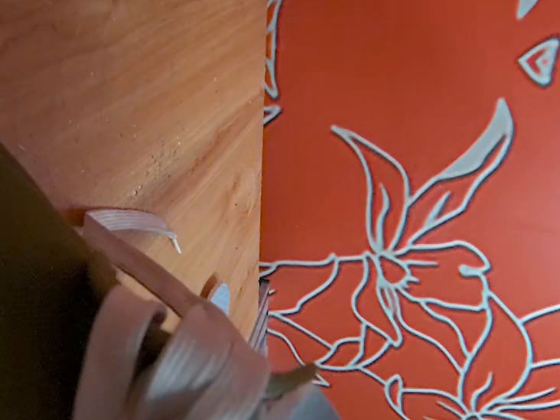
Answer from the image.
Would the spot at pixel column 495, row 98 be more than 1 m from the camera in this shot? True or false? false
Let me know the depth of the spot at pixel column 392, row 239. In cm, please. 63.9 cm
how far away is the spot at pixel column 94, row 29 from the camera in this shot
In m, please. 0.197 m
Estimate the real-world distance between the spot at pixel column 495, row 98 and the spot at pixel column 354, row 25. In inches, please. 6.1 in
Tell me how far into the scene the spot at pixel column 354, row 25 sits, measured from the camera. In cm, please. 55.5 cm
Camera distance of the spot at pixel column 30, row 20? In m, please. 0.158 m
